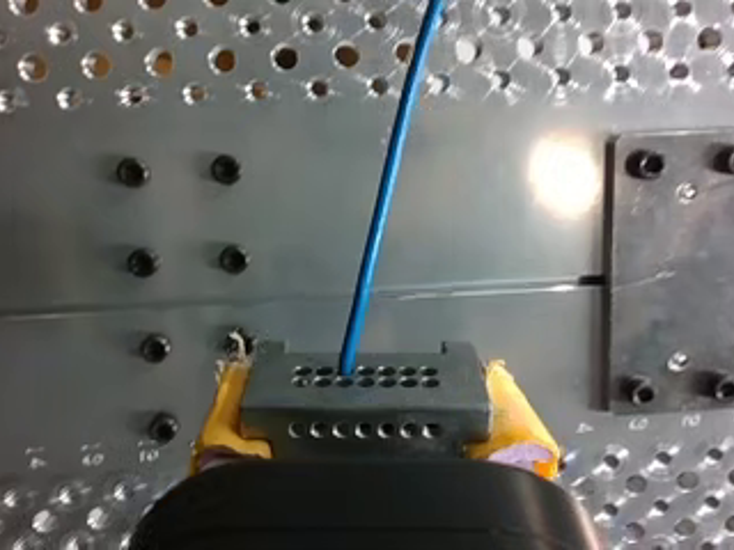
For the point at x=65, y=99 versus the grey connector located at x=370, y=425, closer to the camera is the grey connector located at x=370, y=425.
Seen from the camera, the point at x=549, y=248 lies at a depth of 24.2 cm.
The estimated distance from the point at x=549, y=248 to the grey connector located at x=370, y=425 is 14.9 cm.
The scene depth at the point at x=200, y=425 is 24.7 cm.
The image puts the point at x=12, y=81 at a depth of 22.1 cm.
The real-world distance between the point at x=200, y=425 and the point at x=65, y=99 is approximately 11.9 cm.
